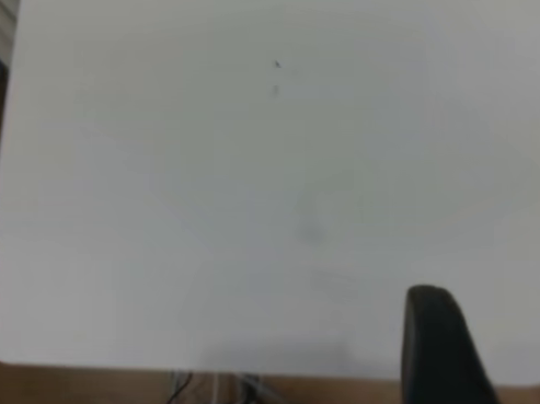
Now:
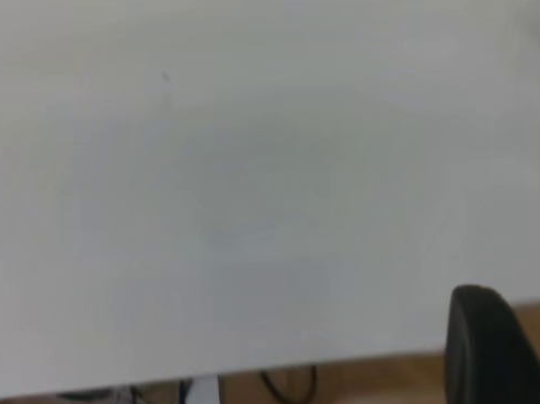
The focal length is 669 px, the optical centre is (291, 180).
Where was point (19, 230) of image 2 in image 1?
[125, 211]
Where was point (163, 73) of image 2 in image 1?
[278, 68]
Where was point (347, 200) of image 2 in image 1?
[452, 226]
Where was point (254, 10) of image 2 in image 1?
[379, 9]
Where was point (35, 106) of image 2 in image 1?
[150, 88]
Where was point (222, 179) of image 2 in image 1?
[326, 186]
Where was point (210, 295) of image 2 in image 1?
[302, 303]
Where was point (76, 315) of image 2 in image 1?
[171, 303]
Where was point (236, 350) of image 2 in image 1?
[321, 363]
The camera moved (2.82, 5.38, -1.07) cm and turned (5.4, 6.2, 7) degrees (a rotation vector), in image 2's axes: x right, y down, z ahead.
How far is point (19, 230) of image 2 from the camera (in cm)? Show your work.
In image 1: (125, 211)
Lens distortion: small
Corrected for the turn = (125, 211) rotated by (-5.4, -6.2, -7) degrees = (53, 302)
Disparity in y = 302 − 230 = 72 px
Pixels from centre = 302 − 180 = 122 px
Depth = (focal length × move down − pixels from centre × move ahead) / disparity = (669 × 5.38 − 122 × (-1.07)) / 72 = (3599.22 − (-130.54)) / 72 = 3729.76 / 72 = 51.8 cm
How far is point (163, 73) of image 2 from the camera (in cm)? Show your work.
In image 1: (278, 68)
Lens distortion: small
Corrected for the turn = (278, 68) rotated by (-5.4, -6.2, -7) degrees = (196, 138)
Disparity in y = 138 − 73 = 65 px
Pixels from centre = 138 − 180 = -42 px
Depth = (focal length × move down − pixels from centre × move ahead) / disparity = (669 × 5.38 − (-42) × (-1.07)) / 65 = (3599.22 − 44.94) / 65 = 3554.28 / 65 = 54.7 cm
